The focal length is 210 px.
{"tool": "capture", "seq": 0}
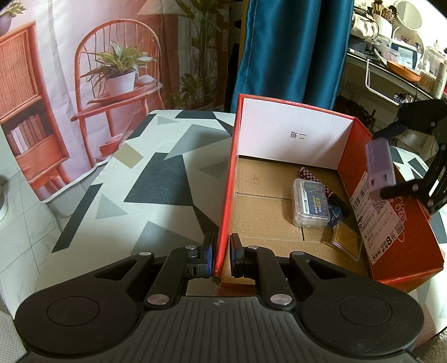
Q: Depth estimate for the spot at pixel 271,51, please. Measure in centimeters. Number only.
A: 56.6
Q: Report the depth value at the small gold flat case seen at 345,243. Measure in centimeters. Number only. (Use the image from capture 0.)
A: 23.9
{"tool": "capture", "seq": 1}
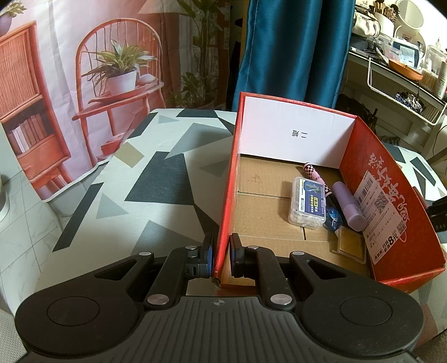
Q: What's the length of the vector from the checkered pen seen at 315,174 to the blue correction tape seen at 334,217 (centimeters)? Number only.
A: 9.5
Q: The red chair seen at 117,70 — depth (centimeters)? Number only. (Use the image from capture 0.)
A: 64.4
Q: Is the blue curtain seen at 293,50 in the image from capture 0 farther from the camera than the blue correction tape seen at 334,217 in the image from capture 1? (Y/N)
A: Y
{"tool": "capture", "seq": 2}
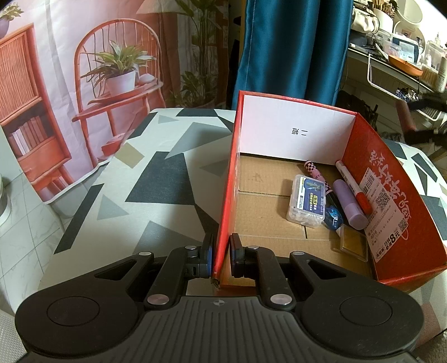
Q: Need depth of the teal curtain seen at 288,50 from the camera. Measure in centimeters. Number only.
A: 50.3
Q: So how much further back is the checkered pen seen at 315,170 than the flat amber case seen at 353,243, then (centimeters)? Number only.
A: 9.3
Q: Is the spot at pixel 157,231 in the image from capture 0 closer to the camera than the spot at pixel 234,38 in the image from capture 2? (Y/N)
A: Y
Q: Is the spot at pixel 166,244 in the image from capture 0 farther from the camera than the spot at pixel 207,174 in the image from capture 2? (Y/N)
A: N
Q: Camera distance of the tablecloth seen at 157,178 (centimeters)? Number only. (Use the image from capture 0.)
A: 33.4
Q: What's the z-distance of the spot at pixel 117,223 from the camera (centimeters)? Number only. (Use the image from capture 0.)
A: 26.0
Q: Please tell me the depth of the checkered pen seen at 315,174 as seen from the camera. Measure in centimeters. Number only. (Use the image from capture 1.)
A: 32.4
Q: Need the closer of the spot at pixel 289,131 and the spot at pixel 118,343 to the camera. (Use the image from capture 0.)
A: spot at pixel 118,343
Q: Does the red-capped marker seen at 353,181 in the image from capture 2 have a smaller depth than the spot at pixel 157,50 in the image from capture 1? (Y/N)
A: Y
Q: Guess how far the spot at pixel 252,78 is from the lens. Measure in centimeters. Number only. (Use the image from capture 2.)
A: 60.5
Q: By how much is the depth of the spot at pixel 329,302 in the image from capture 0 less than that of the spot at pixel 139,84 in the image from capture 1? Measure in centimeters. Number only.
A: 70.2
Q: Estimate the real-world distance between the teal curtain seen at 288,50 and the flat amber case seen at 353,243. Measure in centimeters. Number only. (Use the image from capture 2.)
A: 55.9
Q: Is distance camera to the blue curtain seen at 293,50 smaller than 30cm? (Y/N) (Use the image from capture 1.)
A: N
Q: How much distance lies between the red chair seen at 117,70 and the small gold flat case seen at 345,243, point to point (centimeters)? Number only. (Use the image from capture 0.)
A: 87.3
